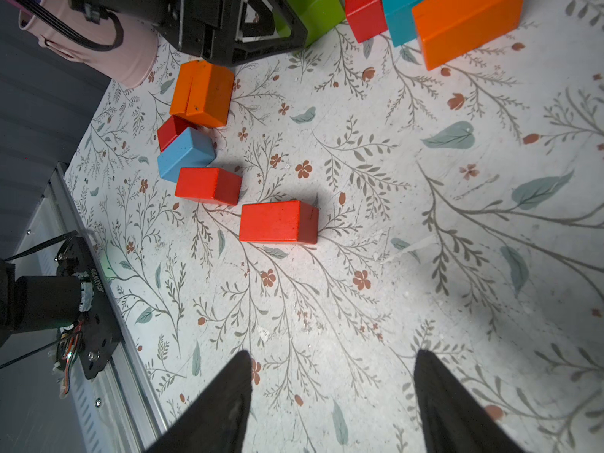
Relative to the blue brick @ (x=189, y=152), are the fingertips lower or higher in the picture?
lower
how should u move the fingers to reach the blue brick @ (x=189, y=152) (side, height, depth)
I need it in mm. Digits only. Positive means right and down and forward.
(-154, -28, +203)
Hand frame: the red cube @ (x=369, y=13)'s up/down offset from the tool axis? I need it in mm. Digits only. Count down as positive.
-134
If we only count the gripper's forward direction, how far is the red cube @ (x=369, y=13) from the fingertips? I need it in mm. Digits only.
185
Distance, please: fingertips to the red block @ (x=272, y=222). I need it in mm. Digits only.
126
